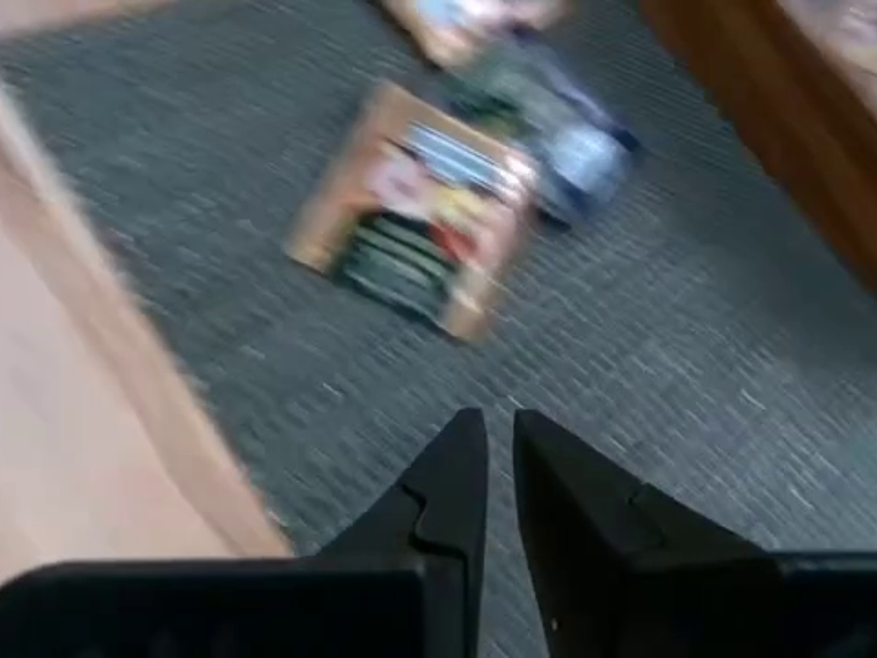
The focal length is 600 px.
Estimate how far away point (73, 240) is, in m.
0.17
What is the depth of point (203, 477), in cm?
15.6
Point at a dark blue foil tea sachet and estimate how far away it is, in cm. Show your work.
Pixel: (516, 94)
Edge pixels: (477, 60), (611, 195)
Apparent size = √((611 − 477)² + (195 − 60)²) = 190 px
Actual size ≈ 7.5 cm
Distance from the camera = focal length × actual size ÷ apparent size = 600 × 7.5 ÷ 190 = 23.7 cm
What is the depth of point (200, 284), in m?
0.17
